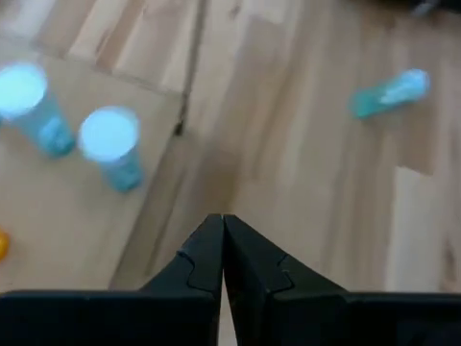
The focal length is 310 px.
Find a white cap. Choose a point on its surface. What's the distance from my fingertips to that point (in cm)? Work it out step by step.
Where the fingertips would meet: pixel (227, 229), depth ≈ 11.0 cm
White cap: pixel (110, 128), depth ≈ 14.1 cm
Ahead = object depth - fingertip depth = 14.1 - 11.0 = 3.1 cm
Right of the fingertips ≈ -5.0 cm
Down from the fingertips ≈ -4.0 cm
Total distance = sqrt(ahead^2 + right^2 + down^2) = sqrt(3.1^2 + (-5.0)^2 + (-4.0)^2) = 7.1 cm
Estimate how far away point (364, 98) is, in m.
0.271
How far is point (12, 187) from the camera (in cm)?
18.7
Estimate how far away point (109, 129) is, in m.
0.141
